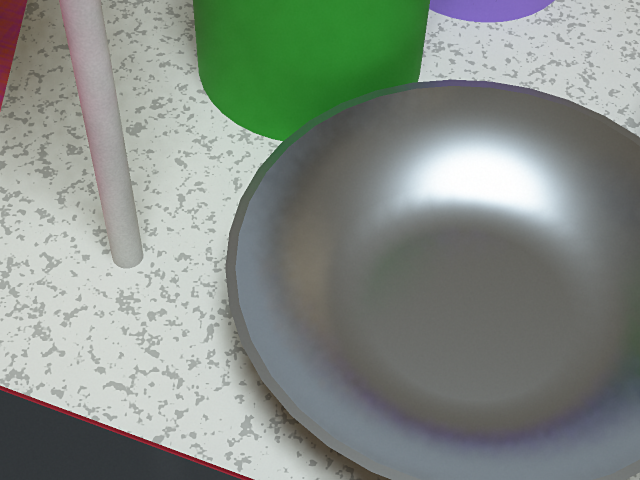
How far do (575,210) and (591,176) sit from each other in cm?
1.3

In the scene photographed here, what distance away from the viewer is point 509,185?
38.1 centimetres

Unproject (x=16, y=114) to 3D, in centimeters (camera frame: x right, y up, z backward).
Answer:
(-11.0, 4.6, -40.6)

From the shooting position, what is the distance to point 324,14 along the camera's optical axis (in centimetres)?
35.2

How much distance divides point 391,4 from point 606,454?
155mm

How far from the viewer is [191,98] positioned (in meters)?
0.413

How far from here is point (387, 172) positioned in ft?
1.241

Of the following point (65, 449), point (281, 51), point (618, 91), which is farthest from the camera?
point (618, 91)

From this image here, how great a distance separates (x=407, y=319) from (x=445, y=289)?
0.017 metres

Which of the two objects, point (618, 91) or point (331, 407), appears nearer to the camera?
point (331, 407)

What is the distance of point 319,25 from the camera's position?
1.167 feet

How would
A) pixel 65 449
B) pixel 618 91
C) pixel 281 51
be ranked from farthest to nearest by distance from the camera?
pixel 618 91
pixel 281 51
pixel 65 449

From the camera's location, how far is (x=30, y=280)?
362mm

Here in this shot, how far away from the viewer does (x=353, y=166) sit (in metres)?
0.374

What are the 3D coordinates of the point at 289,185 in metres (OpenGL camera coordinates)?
(-0.010, 0.018, -0.360)

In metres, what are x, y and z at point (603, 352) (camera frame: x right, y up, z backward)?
(0.088, -0.035, -0.346)

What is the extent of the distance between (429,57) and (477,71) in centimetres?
1.9

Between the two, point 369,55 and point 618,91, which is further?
point 618,91

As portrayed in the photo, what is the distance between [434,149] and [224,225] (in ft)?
0.250

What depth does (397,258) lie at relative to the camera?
1.203ft

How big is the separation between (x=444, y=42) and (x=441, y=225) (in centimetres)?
9.4

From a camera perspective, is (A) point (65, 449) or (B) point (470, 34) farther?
(B) point (470, 34)

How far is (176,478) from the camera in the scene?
314 millimetres
